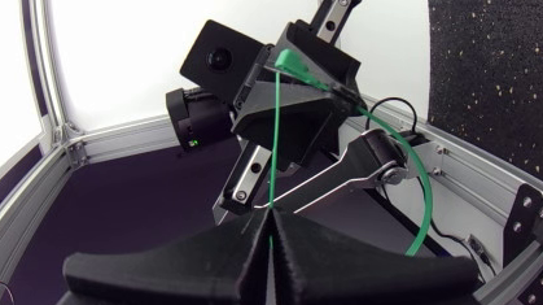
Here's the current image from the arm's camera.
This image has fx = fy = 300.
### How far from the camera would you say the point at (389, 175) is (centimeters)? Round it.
43

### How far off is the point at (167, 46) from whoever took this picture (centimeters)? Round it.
66

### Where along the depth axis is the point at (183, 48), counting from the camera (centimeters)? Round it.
67

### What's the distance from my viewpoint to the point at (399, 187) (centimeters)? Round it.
62

